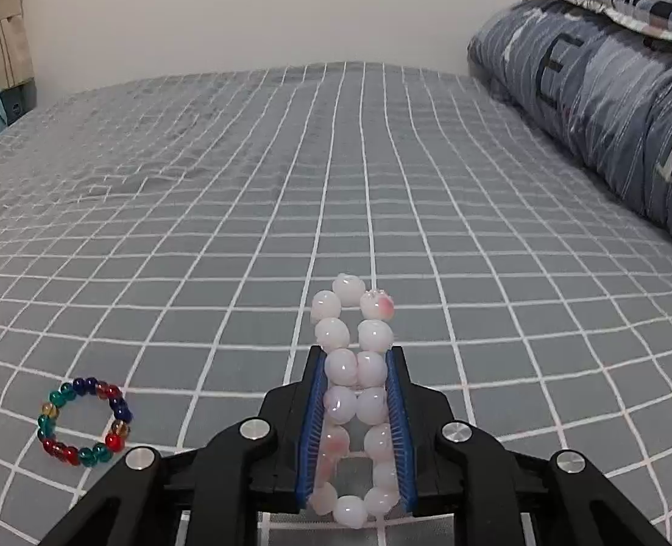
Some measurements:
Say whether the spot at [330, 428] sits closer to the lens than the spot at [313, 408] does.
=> no
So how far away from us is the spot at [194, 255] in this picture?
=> 32 cm
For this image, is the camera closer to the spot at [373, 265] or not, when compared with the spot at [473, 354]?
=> no
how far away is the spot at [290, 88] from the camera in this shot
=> 79 cm
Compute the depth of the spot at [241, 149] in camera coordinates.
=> 56 cm
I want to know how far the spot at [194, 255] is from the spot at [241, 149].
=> 30 cm
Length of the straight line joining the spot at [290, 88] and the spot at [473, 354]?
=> 77 cm
